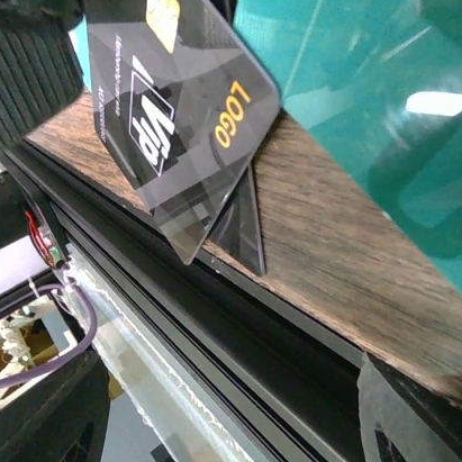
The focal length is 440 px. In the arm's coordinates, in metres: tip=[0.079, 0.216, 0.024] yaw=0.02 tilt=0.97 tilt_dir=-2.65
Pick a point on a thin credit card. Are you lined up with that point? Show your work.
Thin credit card: at (188, 102)
Spot straight below the gripper: (281, 343)
Offset right in the image ≈ -0.032 m
Offset up in the image ≈ 0.047 m
Image right, in the arm's axes = (cos(yaw), sin(yaw)) = (cos(0.02), sin(0.02)) = (1.000, 0.020)
Image up, in the arm's axes = (-sin(yaw), cos(yaw)) = (-0.020, 1.000)
Move = offset right * image right + offset up * image up = -0.032 * (1.000, 0.020) + 0.047 * (-0.020, 1.000) = (-0.033, 0.046) m
New position = tip + move = (0.079, 0.216) + (-0.033, 0.046) = (0.046, 0.262) m
Length of the move = sqrt((-0.033)^2 + 0.046^2) = 0.057 m
Lined up (within 0.02 m)? 0.057 >= 0.02, so no
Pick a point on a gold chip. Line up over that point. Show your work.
Gold chip: at (163, 6)
Spot straight below the gripper: (281, 343)
Offset right in the image ≈ -0.036 m
Offset up in the image ≈ 0.064 m
Image right, in the arm's axes = (cos(yaw), sin(yaw)) = (cos(0.02), sin(0.02)) = (1.000, 0.020)
Image up, in the arm's axes = (-sin(yaw), cos(yaw)) = (-0.020, 1.000)
Move = offset right * image right + offset up * image up = -0.036 * (1.000, 0.020) + 0.064 * (-0.020, 1.000) = (-0.037, 0.063) m
New position = tip + move = (0.079, 0.216) + (-0.037, 0.063) = (0.042, 0.279) m
Length of the move = sqrt((-0.037)^2 + 0.063^2) = 0.073 m
Lined up before moving (within 0.02 m)? 0.073 >= 0.02, so no
